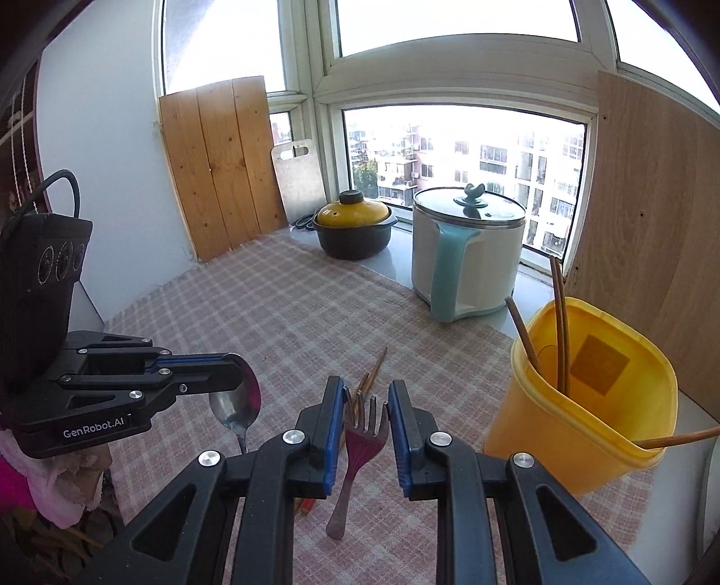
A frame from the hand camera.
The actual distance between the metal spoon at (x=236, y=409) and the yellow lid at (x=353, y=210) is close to 43cm.
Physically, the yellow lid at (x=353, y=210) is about 14cm in length.
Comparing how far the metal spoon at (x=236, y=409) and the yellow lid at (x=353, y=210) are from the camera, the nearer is the metal spoon.
